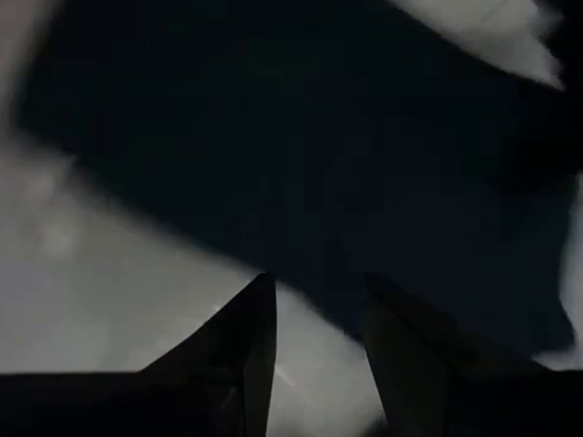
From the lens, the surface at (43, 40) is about 0.179 m away.
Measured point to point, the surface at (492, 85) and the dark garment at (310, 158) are 0.138 m apart.
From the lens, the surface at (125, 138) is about 0.189 m away.
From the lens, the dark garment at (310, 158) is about 0.218 m away.
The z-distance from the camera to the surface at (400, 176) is 0.235 m.
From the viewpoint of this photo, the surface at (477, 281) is 0.250 m away.
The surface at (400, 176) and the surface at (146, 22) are 0.160 m apart.
